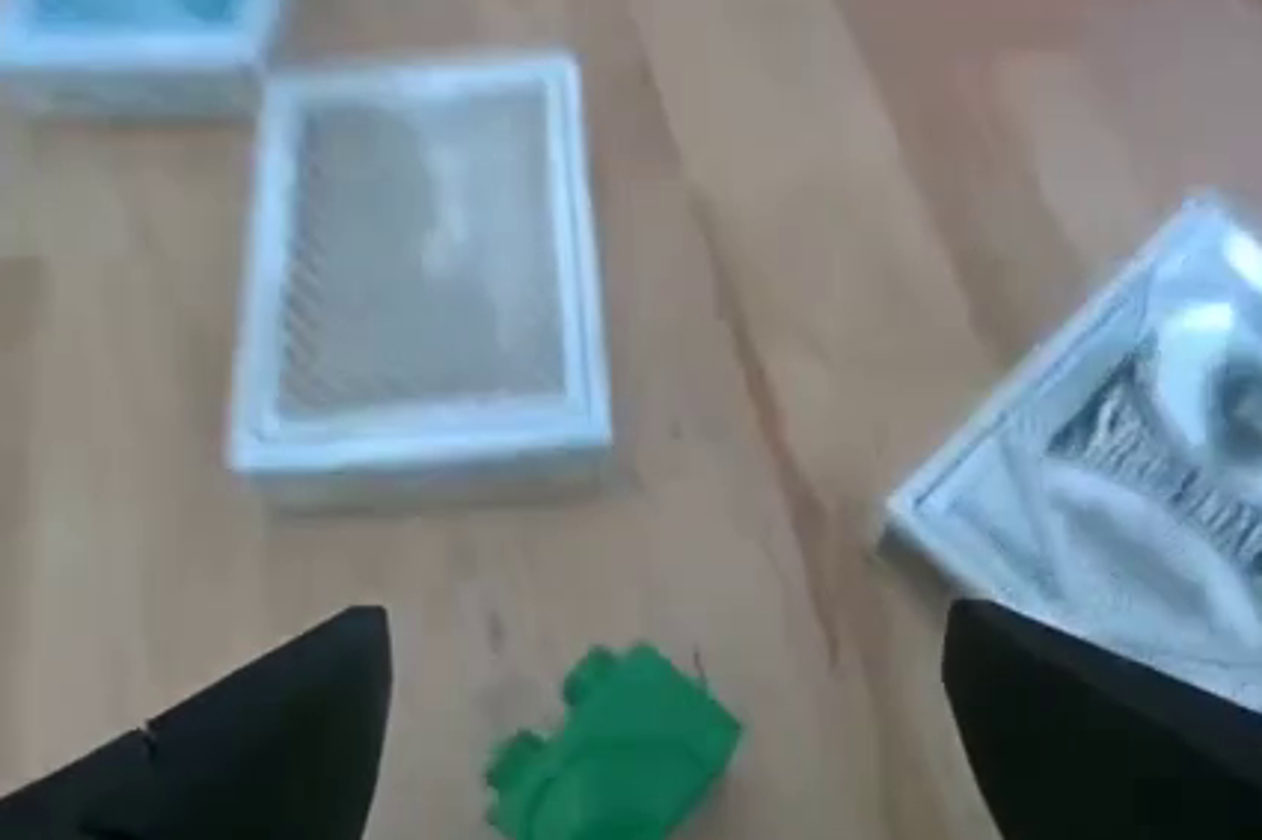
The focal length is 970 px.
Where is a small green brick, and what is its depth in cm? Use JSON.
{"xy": [601, 785], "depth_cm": 12.8}
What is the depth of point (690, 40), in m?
0.225
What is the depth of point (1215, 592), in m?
0.145
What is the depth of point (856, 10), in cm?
22.7
